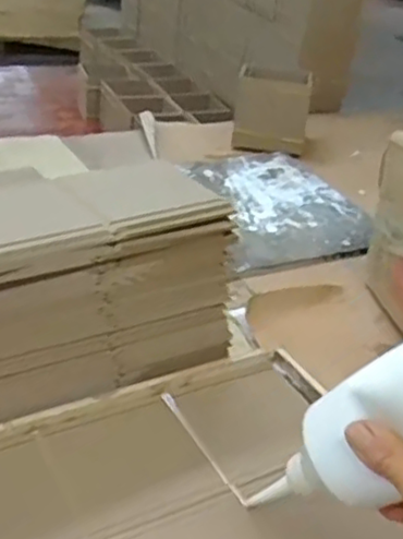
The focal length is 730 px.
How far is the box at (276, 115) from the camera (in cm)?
112.1
